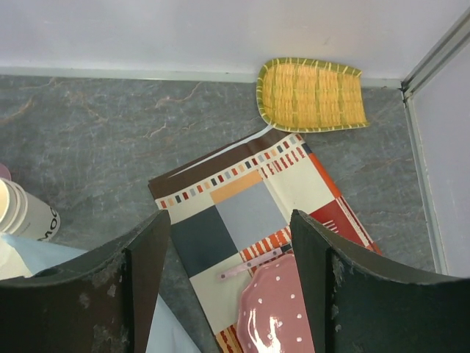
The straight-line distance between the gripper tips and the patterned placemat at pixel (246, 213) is 35.9 cm.
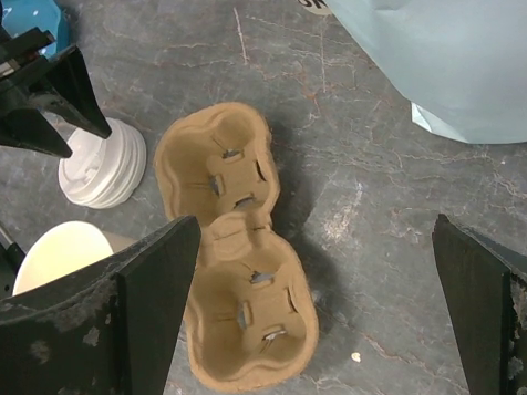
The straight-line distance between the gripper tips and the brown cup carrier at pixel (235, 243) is 18.9 cm.
